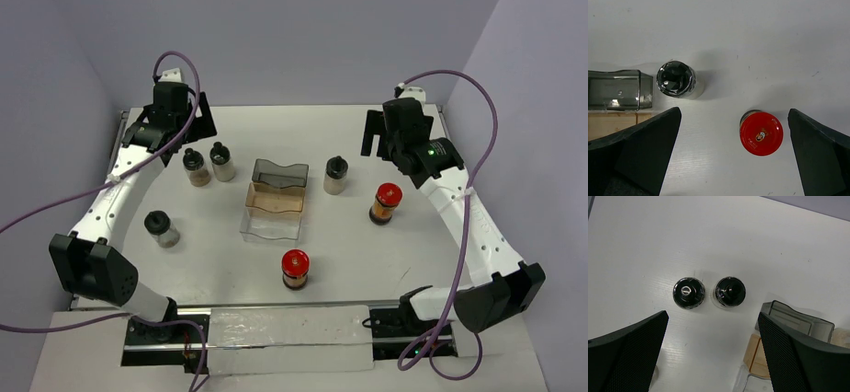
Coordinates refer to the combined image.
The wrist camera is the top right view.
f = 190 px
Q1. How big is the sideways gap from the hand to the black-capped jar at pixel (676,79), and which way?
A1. Left: 10.1 cm

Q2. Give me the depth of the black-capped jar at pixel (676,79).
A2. 31.0 cm

